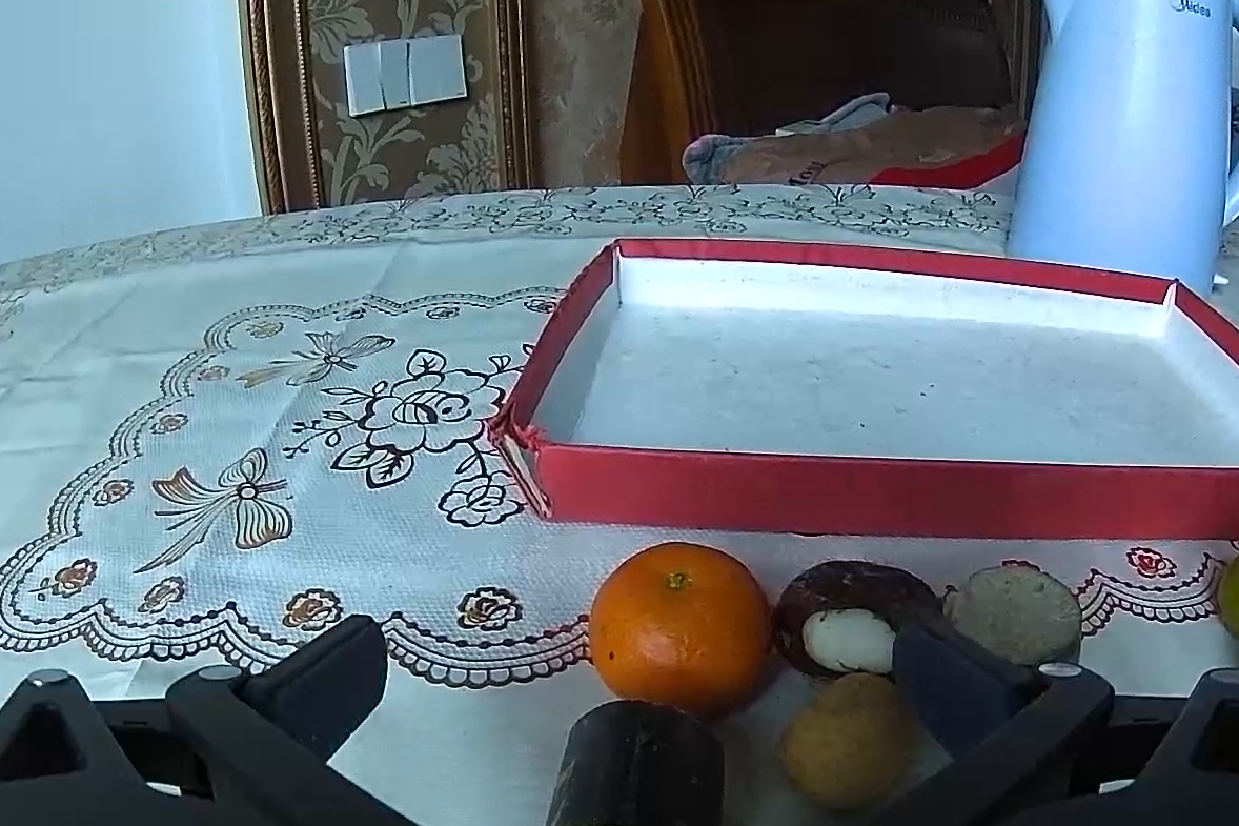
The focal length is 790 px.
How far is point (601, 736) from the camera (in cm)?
14.2
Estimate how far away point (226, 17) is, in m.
0.71
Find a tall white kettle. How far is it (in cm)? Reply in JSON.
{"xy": [1124, 181], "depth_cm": 39.0}
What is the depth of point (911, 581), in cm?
18.4
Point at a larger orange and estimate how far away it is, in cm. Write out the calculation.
Pixel: (681, 623)
Edges: (592, 605), (769, 646)
Span in pixels = sqrt((769 - 592)^2 + (646 - 605)^2) = 182 px
Real span ≈ 4.2 cm
Distance from the camera = focal length * real span / span in pixels = 790 * 4.2 / 182 = 18.2 cm
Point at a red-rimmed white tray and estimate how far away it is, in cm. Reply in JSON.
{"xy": [722, 385], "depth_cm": 32.4}
